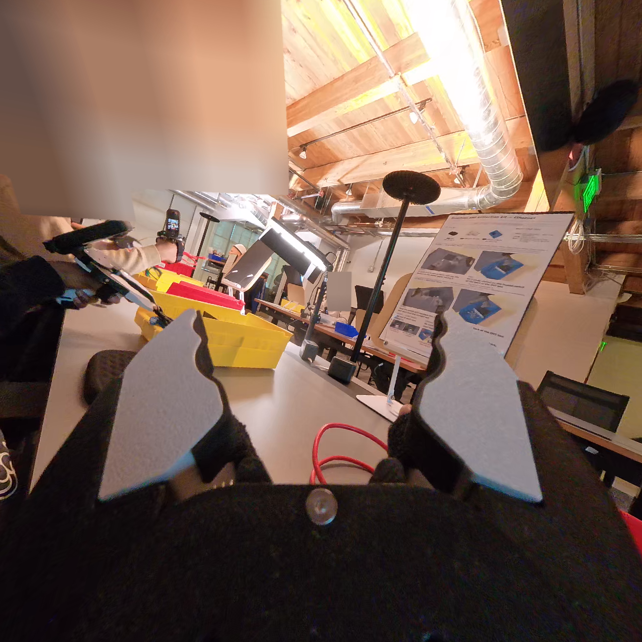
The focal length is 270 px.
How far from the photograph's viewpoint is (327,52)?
9.294 feet

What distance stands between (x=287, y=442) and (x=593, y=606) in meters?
0.38

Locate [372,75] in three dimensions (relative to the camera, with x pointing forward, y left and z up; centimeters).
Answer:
(265.3, -50.6, 241.6)

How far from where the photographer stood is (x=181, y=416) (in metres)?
0.07

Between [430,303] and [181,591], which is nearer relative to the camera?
[181,591]

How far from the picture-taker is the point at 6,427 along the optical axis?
0.32 metres

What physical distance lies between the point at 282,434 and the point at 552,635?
393mm

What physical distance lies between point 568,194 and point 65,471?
405.6 centimetres

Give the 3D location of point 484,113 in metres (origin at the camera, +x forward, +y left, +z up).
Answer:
(2.033, -1.233, 1.566)

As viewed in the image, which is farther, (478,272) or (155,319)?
(478,272)

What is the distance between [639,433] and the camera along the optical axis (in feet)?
14.70

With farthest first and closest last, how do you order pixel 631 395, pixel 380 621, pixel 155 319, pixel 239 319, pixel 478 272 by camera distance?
pixel 631 395 → pixel 239 319 → pixel 478 272 → pixel 155 319 → pixel 380 621

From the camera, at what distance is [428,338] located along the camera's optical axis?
65.3 cm

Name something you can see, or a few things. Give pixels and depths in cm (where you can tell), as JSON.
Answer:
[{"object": "red cord", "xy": [316, 449]}, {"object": "black pole stand", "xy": [382, 278], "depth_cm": 195.8}]

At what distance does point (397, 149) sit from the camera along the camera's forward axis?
388.7 centimetres

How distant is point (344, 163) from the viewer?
15.283 feet

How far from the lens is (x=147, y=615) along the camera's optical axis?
3.8cm

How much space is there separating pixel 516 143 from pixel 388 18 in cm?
168.1
